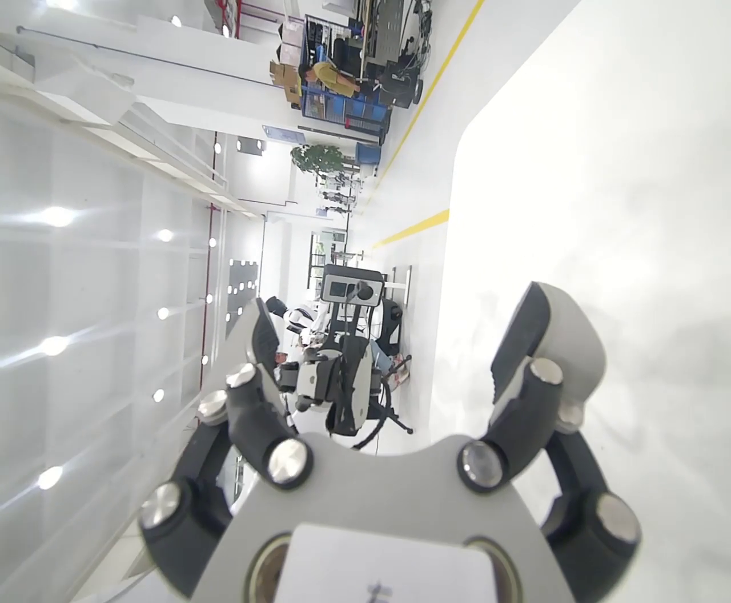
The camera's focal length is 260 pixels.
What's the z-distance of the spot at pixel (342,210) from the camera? 272.0 inches.
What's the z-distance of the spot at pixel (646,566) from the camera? 6.0 inches.
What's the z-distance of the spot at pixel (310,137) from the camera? 205.0 inches.
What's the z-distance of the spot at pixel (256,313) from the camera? 4.1 inches.
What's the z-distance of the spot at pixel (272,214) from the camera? 270.3 inches.
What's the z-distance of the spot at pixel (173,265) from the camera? 204.5 inches.
